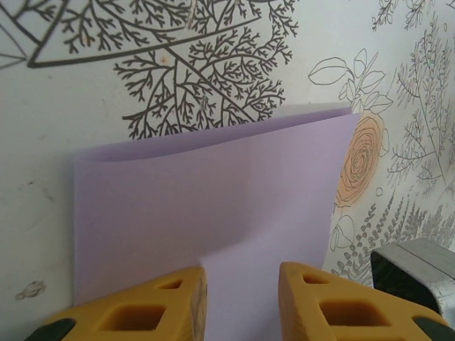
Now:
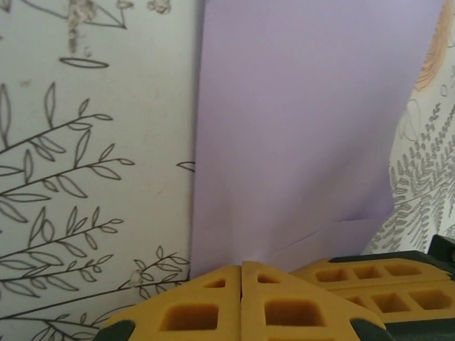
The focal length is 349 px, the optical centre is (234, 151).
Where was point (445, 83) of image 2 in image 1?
[380, 185]
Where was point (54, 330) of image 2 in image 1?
out of view
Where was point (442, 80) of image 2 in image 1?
[376, 185]
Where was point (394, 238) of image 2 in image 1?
hidden
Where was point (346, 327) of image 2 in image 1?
on the gripper
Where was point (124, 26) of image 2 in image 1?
out of view
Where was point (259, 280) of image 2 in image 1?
on the gripper
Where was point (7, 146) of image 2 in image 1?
out of view
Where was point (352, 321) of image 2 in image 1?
on the gripper
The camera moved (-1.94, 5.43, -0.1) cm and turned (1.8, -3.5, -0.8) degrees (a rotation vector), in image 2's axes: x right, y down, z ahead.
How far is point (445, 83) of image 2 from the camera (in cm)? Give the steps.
Same point in image 1: (380, 185)
Lens distortion: small
Without the rotation = (380, 185) rotated by (-1.8, 3.5, 0.8) degrees = (406, 199)
Disparity in y = 199 - 83 = 116 px
Pixels from centre = 199 - 151 = 48 px
Depth = (focal length * move down - pixels from centre * move ahead) / disparity = (349 * 5.43 - 48 * (-0.1)) / 116 = (1895.07 - (-4.8)) / 116 = 1899.87 / 116 = 16.4 cm
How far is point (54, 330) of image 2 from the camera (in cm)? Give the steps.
Same point in image 1: out of view, so can't triangulate
Estimated depth ≈ 7.0 cm
